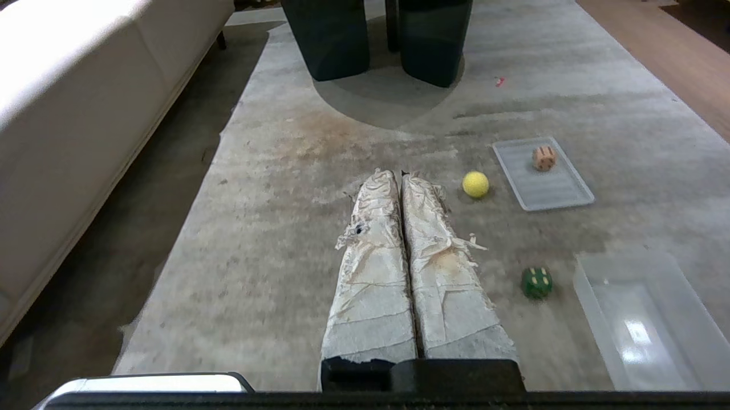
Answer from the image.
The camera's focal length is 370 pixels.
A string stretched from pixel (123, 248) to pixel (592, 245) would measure 118.0 cm.
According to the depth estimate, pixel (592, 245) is 82.2 cm from the camera.
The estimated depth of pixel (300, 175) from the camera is 110.9 cm.
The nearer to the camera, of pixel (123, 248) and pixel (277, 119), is pixel (123, 248).
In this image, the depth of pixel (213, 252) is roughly 94.6 cm.
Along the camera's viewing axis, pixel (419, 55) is 131.9 cm out.
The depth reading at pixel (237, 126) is 133.1 cm.
